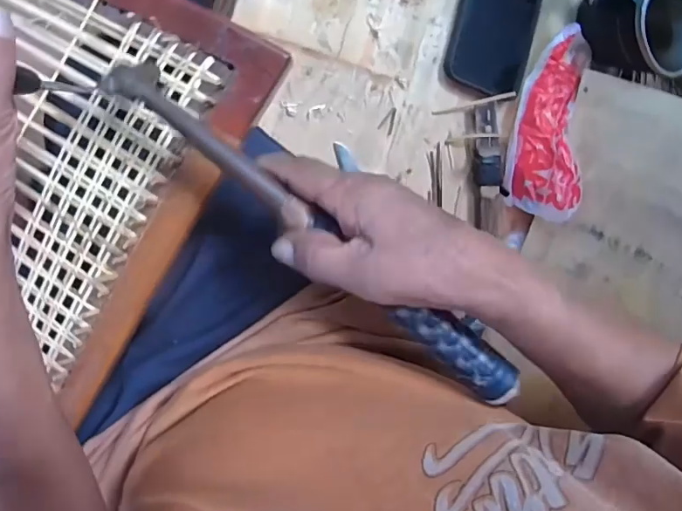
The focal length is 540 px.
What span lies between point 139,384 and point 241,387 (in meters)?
0.10

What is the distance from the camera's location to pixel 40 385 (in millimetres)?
236

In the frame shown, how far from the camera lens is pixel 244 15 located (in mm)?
403

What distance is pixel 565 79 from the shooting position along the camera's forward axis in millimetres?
464

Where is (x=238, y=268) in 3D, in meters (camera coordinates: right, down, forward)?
(-0.069, 0.009, 0.362)

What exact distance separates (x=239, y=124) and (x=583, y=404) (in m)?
0.28

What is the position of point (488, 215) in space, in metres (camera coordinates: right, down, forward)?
(0.144, -0.038, 0.509)

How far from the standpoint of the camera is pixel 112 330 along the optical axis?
1.131 feet

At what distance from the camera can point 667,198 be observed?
407 mm

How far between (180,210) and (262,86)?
9.5 centimetres

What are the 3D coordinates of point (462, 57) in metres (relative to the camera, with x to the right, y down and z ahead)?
(0.114, -0.173, 0.448)

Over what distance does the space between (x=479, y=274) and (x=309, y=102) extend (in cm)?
24.6

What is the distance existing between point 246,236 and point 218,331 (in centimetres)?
7.2

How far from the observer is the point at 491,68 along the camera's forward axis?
0.46 metres

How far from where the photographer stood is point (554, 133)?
46.9 cm

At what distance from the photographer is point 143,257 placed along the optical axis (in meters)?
0.34

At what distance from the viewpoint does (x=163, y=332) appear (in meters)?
0.37
